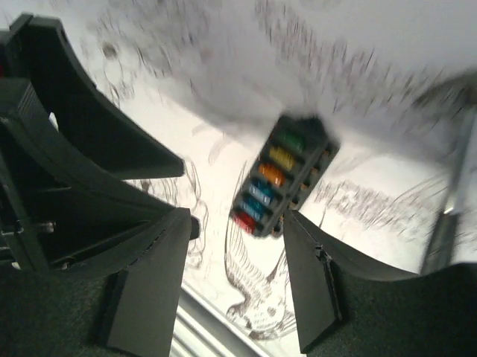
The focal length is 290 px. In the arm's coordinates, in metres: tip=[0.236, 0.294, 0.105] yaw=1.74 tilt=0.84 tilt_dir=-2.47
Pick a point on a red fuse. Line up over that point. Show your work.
Red fuse: pixel (242, 219)
Going straight down, the gripper lands at: (282, 189)
Error right in the image ≈ -0.033 m
Error up in the image ≈ -0.027 m
Image right, in the arm's axes = (cos(yaw), sin(yaw)) = (cos(1.74), sin(1.74)) = (-0.168, 0.986)
Image up, in the arm's axes = (-sin(yaw), cos(yaw)) = (-0.986, -0.168)
Move = error right × image right + error up × image up = -0.033 × (-0.168, 0.986) + (-0.027) × (-0.986, -0.168) = (0.032, -0.028) m
Target = tip + move = (0.236, 0.294) + (0.032, -0.028) = (0.268, 0.266) m
Distance to move = √(0.032² + (-0.028)²) = 0.043 m
Lined up before the move (within 0.02 m)? 0.043 ≥ 0.02, so no
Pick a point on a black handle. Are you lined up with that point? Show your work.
Black handle: pixel (437, 256)
Going straight down, the gripper lands at: (282, 189)
Error right in the image ≈ 0.102 m
Error up in the image ≈ -0.041 m
Image right, in the arm's axes = (cos(yaw), sin(yaw)) = (cos(1.74), sin(1.74)) = (-0.168, 0.986)
Image up, in the arm's axes = (-sin(yaw), cos(yaw)) = (-0.986, -0.168)
Move = error right × image right + error up × image up = 0.102 × (-0.168, 0.986) + (-0.041) × (-0.986, -0.168) = (0.023, 0.107) m
Target = tip + move = (0.236, 0.294) + (0.023, 0.107) = (0.259, 0.401) m
Distance to move = √(0.023² + 0.107²) = 0.109 m
Lined up (within 0.02 m)? 0.109 ≥ 0.02, so no
